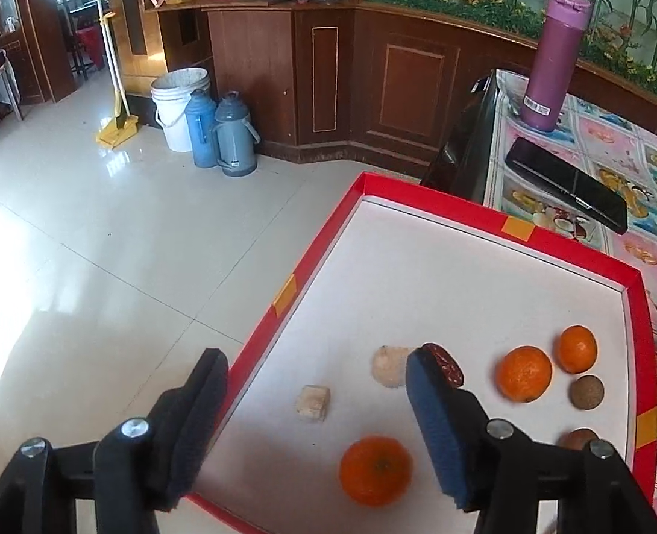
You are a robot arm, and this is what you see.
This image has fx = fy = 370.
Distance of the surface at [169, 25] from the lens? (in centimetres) approx. 145.6 cm
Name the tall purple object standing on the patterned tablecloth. A purple bottle or tumbler
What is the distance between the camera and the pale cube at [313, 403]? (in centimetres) approx. 17.8 cm
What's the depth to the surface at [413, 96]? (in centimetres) approx. 134.8 cm
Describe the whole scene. A gripper with dark fingers is over a white tray with a red border, which holds orange fruits, pale chunks, a wrinkled dark red item and brown round items. Beside it, a phone and a bottle rest on a colourful patterned tablecloth. Behind are a shiny tiled floor, dark wooden cabinets, a white bucket, two blue flasks and a yellow broom or dustpan.
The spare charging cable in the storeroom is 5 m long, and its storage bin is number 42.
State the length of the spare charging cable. The spare charging cable is 5 m long.
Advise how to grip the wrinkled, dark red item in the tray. Gently, with light pressure
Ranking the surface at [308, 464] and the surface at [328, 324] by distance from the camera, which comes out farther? the surface at [328, 324]
